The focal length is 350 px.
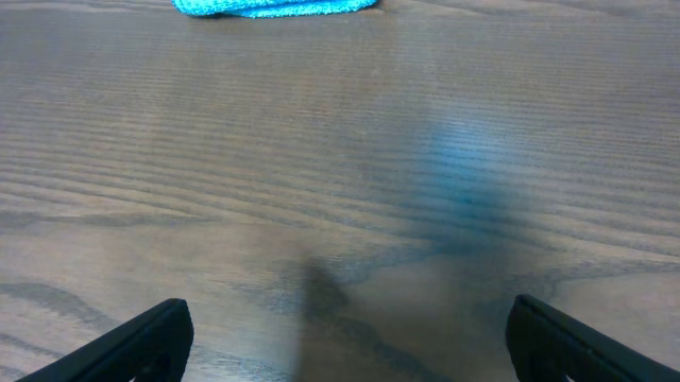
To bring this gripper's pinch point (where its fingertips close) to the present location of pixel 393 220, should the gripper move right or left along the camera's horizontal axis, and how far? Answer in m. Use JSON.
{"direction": "right", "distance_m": 0.029}

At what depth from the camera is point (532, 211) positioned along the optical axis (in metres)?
0.185

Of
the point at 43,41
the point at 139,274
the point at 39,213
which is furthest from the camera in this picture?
the point at 43,41

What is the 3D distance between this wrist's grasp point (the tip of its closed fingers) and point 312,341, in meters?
0.082

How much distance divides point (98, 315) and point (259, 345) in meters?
0.091

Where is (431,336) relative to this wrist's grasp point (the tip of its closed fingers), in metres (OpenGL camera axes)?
(0.043, -0.035, -0.067)

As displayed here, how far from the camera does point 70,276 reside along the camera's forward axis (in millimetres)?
192

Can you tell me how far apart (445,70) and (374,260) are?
0.140 meters

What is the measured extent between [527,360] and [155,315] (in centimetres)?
9.1

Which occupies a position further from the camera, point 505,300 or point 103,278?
point 103,278

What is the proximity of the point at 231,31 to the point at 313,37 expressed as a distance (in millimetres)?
69

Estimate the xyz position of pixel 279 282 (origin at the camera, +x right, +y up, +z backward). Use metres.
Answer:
(-0.033, -0.048, -0.180)

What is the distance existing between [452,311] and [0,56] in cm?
39.6

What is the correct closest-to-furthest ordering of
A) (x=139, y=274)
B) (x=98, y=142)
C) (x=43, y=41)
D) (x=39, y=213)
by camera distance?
(x=139, y=274), (x=39, y=213), (x=98, y=142), (x=43, y=41)

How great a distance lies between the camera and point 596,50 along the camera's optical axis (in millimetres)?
230

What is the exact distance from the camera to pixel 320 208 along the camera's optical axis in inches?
7.75

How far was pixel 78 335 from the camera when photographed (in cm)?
17.7

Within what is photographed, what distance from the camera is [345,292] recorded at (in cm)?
17.5

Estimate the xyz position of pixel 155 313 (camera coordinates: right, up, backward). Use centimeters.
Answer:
(-4.5, -2.9, -8.1)

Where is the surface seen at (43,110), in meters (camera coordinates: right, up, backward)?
(-0.222, 0.060, -0.253)

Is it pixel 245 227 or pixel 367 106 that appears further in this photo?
pixel 367 106

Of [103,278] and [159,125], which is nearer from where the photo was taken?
[103,278]

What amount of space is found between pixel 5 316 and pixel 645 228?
34.1 centimetres

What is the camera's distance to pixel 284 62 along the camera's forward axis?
0.826 feet

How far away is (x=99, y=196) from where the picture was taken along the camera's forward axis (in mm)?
214

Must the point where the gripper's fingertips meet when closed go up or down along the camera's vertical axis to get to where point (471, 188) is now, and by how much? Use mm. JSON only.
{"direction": "up", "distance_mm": 36}

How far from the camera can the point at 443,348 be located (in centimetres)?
15.9
